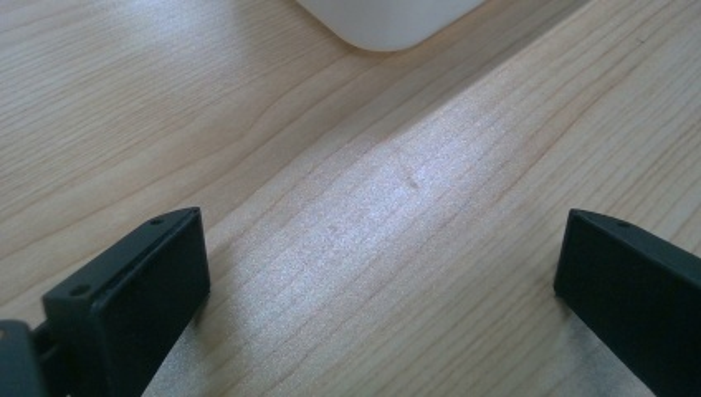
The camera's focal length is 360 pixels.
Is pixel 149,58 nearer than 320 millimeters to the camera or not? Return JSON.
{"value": true}
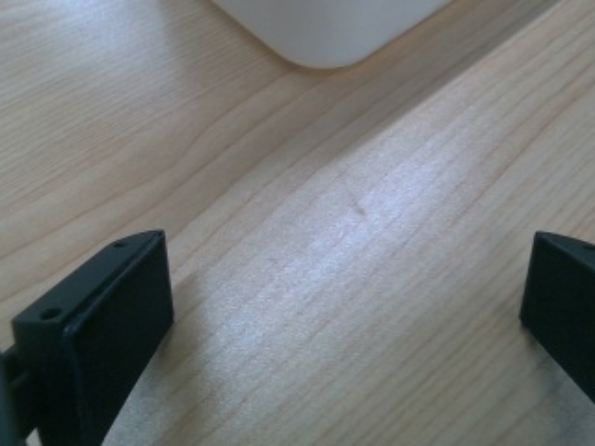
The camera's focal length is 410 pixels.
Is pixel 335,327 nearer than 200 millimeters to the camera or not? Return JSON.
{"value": true}
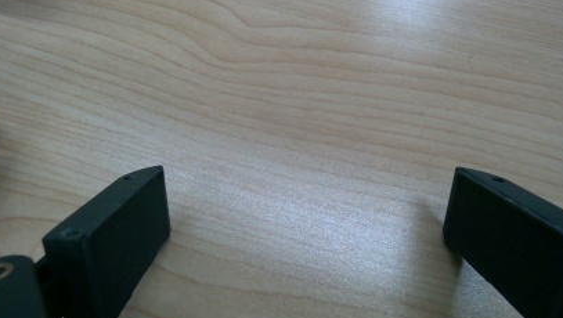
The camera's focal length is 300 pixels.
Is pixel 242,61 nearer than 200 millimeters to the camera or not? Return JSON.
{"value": true}
